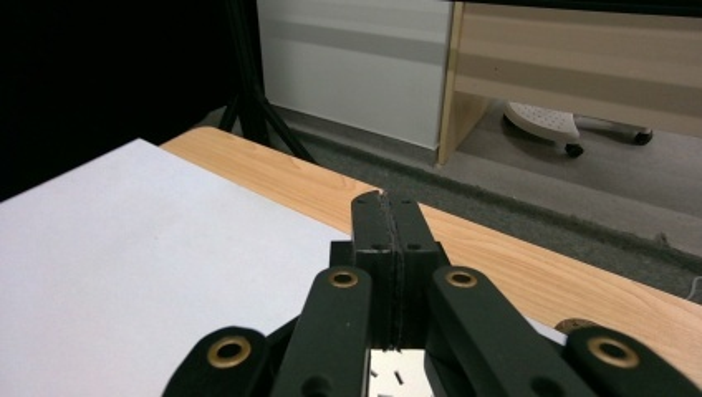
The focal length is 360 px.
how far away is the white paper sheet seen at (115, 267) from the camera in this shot 31.0 cm
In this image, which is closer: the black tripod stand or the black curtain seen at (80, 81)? The black curtain
